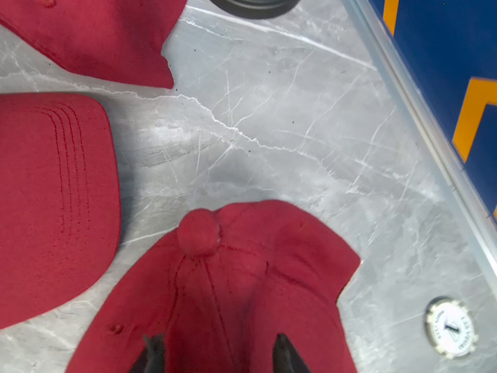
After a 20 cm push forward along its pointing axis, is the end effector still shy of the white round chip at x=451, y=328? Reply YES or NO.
NO

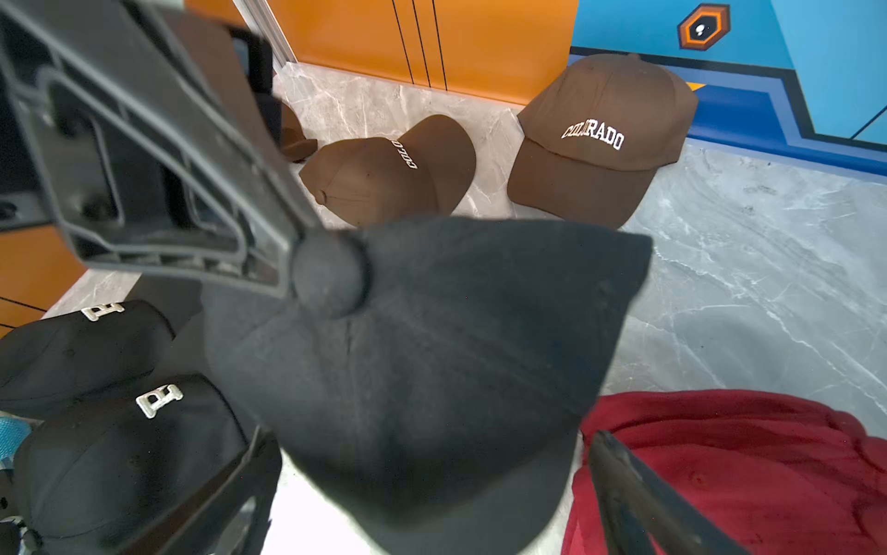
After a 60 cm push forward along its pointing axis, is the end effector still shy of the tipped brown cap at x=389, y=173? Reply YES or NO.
NO

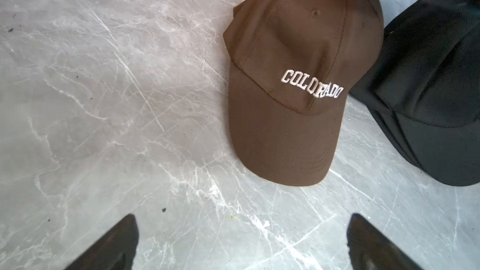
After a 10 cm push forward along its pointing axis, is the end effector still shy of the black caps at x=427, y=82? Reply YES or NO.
YES

